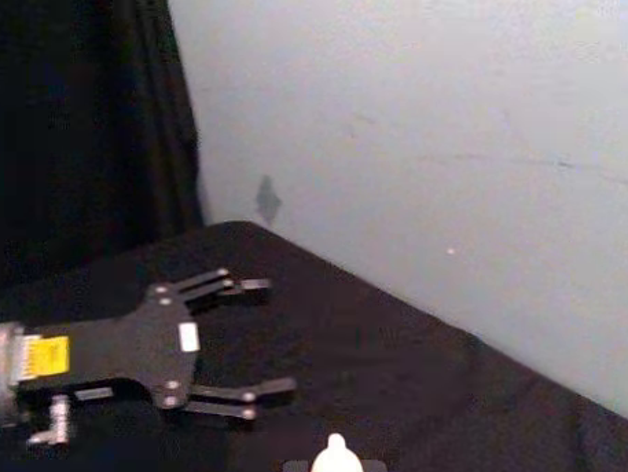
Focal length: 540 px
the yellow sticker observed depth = 29.8 centimetres
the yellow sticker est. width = 2.2 centimetres
